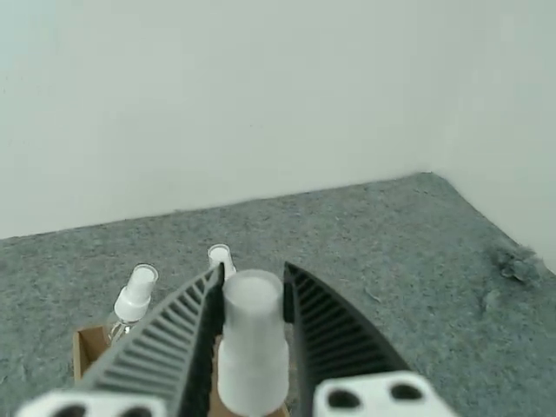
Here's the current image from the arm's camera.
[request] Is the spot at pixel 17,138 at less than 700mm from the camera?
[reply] Yep
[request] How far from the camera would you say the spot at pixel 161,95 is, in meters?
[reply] 0.429m
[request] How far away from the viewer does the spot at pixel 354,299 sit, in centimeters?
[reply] 44.4cm
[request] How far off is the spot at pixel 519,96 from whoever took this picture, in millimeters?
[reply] 555mm
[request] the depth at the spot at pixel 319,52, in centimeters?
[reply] 45.8cm
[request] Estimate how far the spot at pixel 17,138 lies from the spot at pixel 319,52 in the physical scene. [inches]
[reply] 13.2in
